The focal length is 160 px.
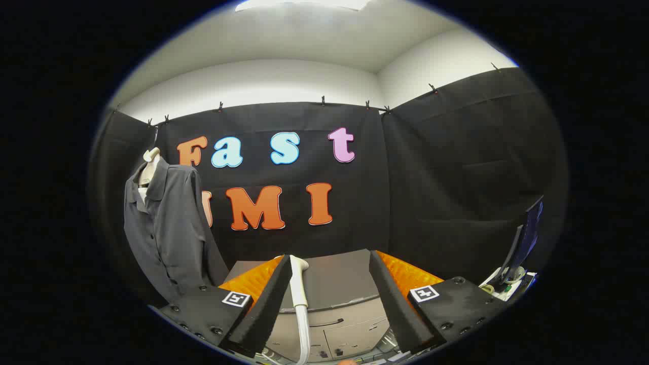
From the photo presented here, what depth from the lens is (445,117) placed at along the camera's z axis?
74.9 centimetres

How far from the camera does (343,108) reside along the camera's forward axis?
3.823 ft

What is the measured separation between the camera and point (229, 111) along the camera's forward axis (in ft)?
3.024

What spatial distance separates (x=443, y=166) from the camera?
0.826m

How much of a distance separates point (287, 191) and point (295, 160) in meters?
0.245

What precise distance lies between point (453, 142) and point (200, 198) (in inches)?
49.41

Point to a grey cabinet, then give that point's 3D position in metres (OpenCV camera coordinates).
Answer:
[345,284], at (0.049, 0.354, 0.415)

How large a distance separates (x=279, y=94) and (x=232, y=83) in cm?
52.4

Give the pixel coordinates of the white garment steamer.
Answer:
(299, 286)

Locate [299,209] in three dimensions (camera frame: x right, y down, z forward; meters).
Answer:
(-0.196, 0.190, 1.071)

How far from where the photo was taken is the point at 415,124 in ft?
3.184

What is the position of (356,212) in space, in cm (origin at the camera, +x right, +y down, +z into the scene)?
(20.1, 23.0, 117.3)

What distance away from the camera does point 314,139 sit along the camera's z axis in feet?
3.613

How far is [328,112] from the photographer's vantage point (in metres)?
1.137

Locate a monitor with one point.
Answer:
[528,238]

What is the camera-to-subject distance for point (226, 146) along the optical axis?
3.029 feet

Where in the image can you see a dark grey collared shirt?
(167, 228)

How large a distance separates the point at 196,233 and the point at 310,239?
0.839 meters
